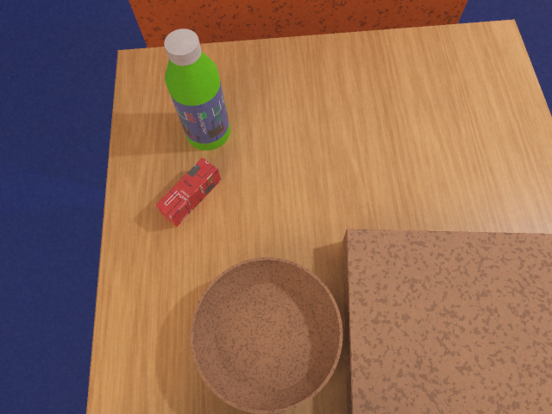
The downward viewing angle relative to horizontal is 66 degrees.
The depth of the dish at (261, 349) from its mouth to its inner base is 2.7 cm.
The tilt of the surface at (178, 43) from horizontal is 0 degrees.
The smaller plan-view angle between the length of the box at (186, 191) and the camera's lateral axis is 51 degrees.
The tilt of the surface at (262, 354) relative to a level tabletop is 0 degrees.
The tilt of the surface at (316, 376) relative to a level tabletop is 58 degrees.
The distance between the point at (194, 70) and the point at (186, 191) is 12.1 cm.
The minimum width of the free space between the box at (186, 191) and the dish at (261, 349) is 8.1 cm.
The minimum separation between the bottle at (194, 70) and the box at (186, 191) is 2.4 cm.
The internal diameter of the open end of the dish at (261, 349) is 12.8 cm.
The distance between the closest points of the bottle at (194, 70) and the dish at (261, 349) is 14.8 cm.
